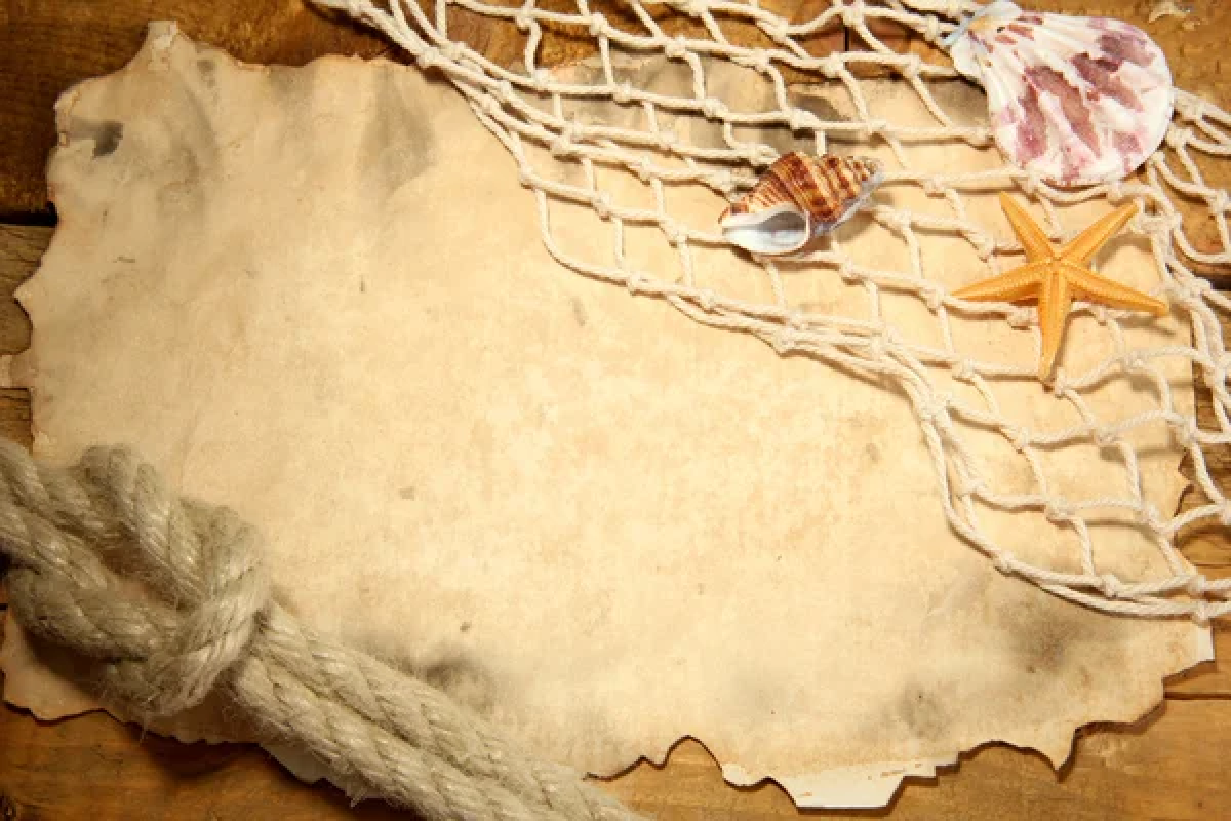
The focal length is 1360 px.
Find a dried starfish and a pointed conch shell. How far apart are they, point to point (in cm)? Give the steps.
Dried starfish: pixel (1059, 278), depth ≈ 46.2 cm
Pointed conch shell: pixel (799, 202), depth ≈ 46.4 cm
Difference across the image ≈ 9.2 cm
Depth difference = 46.4 - 46.2 = 0.2 cm
Distance = √(difference across the image² + depth difference²) = √(9.2² + 0.2²) = 9.2 cm
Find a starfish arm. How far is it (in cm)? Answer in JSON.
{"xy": [1110, 290], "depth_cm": 46.4}
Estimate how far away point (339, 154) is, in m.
0.494
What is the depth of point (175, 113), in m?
0.494
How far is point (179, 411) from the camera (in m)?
0.475
